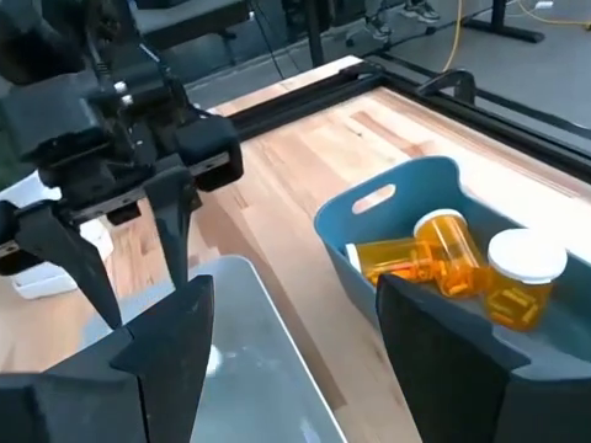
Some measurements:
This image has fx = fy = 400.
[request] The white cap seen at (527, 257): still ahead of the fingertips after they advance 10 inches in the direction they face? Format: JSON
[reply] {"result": false}
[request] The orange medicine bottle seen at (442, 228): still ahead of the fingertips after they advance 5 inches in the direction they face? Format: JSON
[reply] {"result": true}
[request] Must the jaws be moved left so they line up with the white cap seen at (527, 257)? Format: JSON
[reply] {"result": false}
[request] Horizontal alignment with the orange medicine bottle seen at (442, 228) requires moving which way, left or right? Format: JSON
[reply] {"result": "right"}
